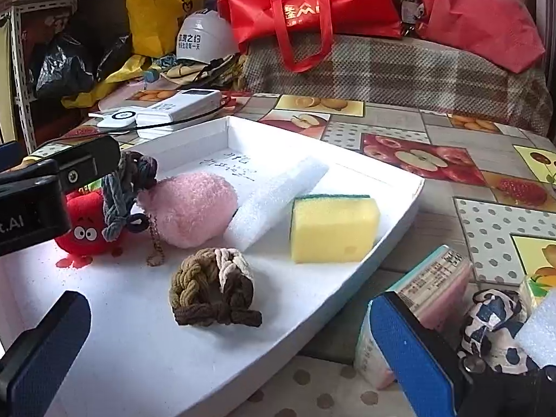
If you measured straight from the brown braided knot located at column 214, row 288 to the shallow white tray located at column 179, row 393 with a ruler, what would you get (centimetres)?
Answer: 6.8 cm.
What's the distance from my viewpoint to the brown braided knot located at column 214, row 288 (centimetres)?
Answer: 19.5 cm.
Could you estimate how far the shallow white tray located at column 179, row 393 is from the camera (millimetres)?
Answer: 147 mm.
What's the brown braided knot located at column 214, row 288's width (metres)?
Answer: 0.049 m.
